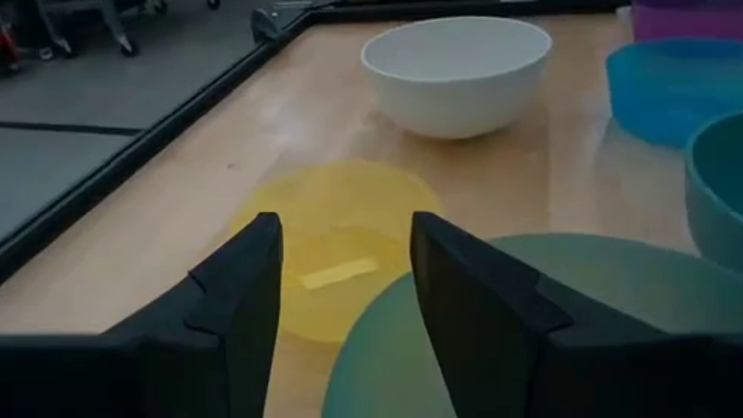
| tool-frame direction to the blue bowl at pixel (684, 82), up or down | Down |
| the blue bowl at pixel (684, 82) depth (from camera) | 413 millimetres |
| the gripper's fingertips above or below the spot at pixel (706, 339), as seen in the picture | Above |
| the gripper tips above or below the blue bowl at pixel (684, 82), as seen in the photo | Below |
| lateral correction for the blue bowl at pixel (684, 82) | Right |
